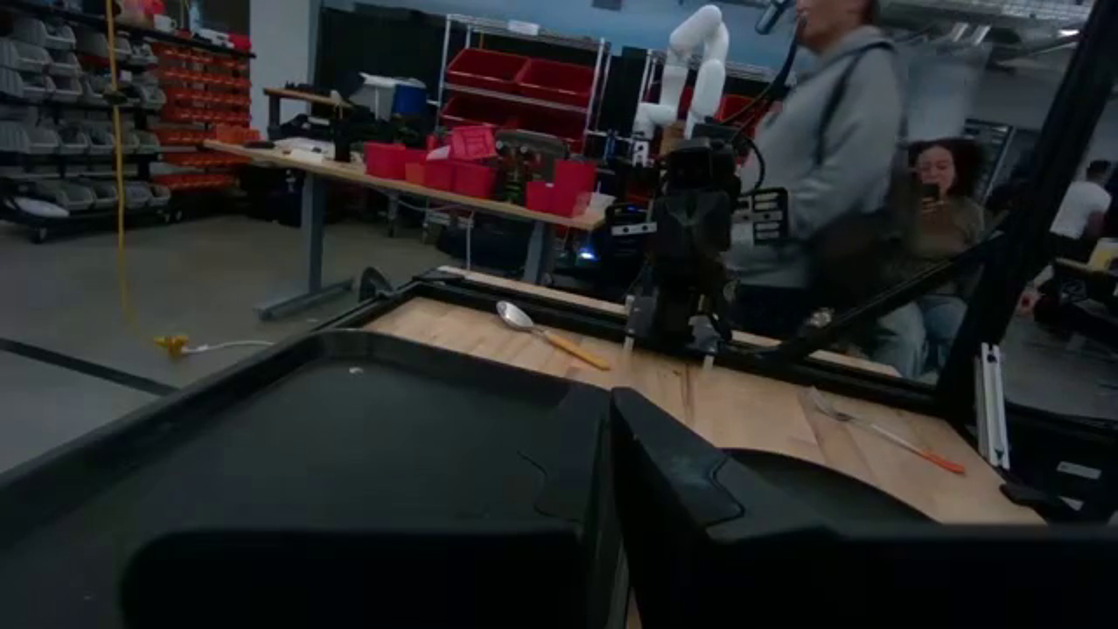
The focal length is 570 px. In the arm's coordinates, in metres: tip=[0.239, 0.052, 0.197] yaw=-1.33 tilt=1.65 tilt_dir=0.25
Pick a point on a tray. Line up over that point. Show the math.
Tray: at (362, 421)
Going straight down, the gripper lands: below the picture
Gap right in the picture ≈ -0.149 m
Gap up in the picture ≈ 0.338 m
Picture right, in the arm's axes = (cos(yaw), sin(yaw)) = (cos(-1.33), sin(-1.33)) = (0.238, -0.971)
Picture up, in the arm's axes = (-sin(yaw), cos(yaw)) = (0.971, 0.238)
Move = gap right × picture right + gap up × picture up = -0.149 × (0.238, -0.971) + 0.338 × (0.971, 0.238) = (0.293, 0.225) m
Target = tip + move = (0.239, 0.052) + (0.293, 0.225) = (0.532, 0.277) m
Distance to move = √(0.293² + 0.225²) = 0.369 m
Lined up before the move (within 0.02 m)? 0.369 ≥ 0.02, so no
